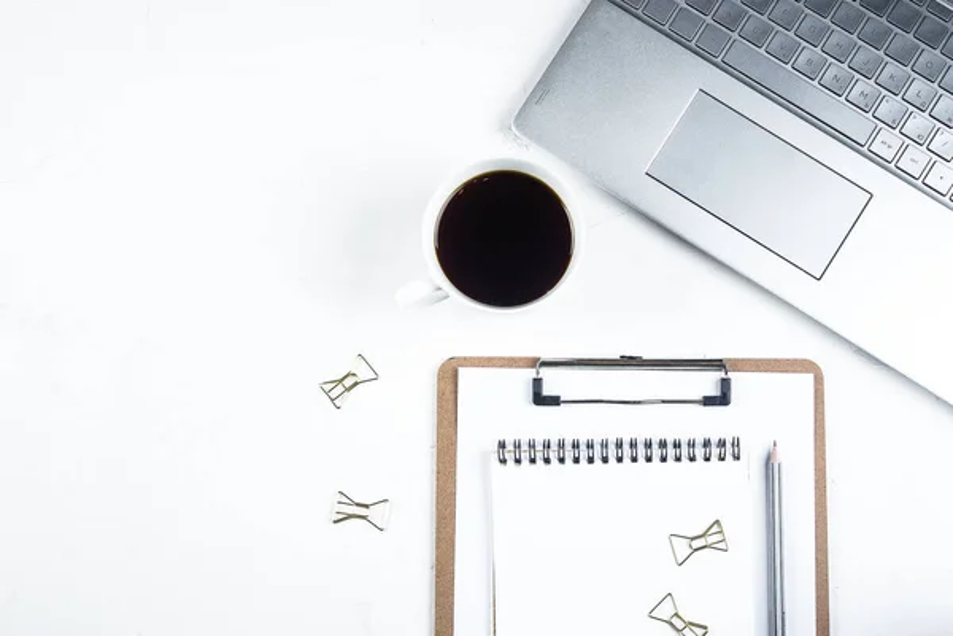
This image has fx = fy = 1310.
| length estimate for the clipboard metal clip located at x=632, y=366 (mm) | 118 |
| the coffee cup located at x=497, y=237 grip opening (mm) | 87 |
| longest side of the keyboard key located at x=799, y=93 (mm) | 98 |
